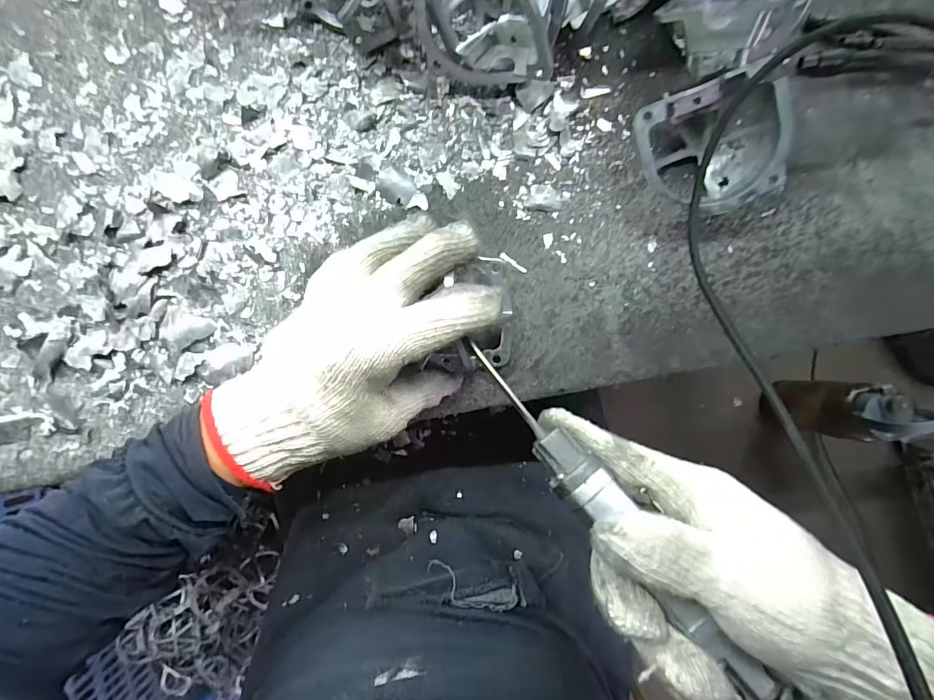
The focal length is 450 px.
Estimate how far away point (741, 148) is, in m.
0.257
